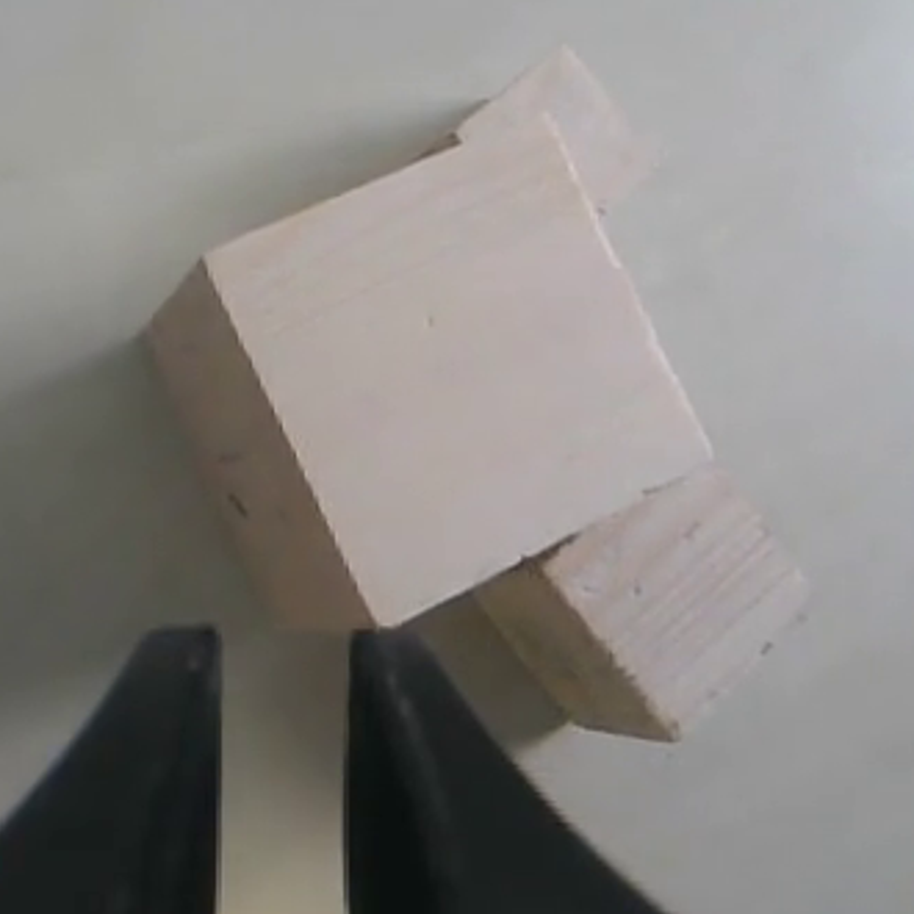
1. How wide does the small wood cube near x=422, y=386 measure? Use cm.
10cm.
2. Please report the distance between the lens and the small wood cube near x=422, y=386. Use cm.
26cm.
